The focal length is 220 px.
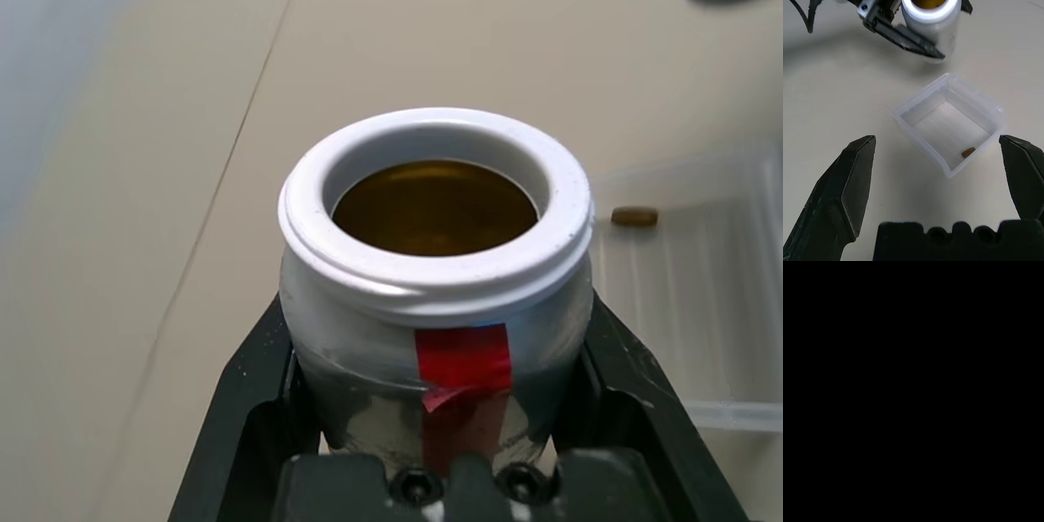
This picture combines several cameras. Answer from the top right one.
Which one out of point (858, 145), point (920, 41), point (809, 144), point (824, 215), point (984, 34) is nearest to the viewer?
point (824, 215)

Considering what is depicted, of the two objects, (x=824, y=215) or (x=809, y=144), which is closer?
(x=824, y=215)

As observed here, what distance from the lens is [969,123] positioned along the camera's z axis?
29.2 centimetres

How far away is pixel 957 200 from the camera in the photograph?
232 mm

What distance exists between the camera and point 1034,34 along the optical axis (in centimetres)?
38.6

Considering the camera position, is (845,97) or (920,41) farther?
(845,97)

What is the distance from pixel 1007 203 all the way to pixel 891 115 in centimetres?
18.6

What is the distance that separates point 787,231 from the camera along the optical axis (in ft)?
0.73

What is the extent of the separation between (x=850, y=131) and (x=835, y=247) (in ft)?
0.75

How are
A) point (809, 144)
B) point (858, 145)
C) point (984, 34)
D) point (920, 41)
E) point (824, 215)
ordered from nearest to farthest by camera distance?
point (824, 215), point (858, 145), point (920, 41), point (809, 144), point (984, 34)

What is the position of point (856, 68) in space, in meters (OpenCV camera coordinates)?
(-0.099, -0.108, 0.376)

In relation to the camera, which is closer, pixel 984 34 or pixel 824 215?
pixel 824 215

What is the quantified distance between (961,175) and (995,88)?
0.497ft

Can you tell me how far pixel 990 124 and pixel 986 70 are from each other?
0.11m

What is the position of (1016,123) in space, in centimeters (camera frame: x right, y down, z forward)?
(13.6, -0.9, 28.0)

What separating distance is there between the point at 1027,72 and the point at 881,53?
9.84 inches

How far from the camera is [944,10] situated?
179 mm

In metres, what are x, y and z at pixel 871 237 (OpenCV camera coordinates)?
(-0.043, 0.109, 0.220)

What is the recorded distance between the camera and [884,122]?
302 mm

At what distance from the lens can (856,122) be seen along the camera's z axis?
0.999 ft

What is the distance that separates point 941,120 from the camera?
11.76 inches

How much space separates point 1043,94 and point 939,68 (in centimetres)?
16.3

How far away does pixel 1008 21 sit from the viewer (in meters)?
0.42
